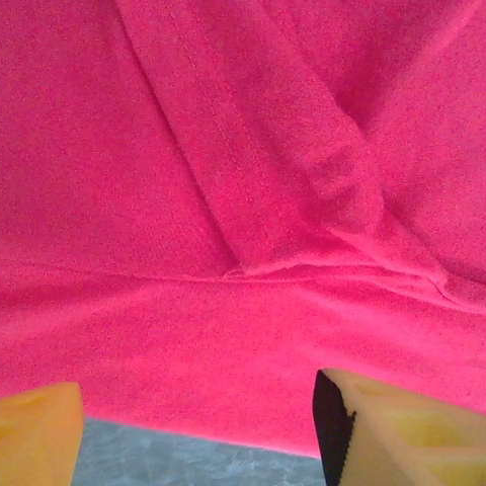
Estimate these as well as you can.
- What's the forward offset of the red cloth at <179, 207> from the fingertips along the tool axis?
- approx. 0.067 metres
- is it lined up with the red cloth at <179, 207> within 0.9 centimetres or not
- no
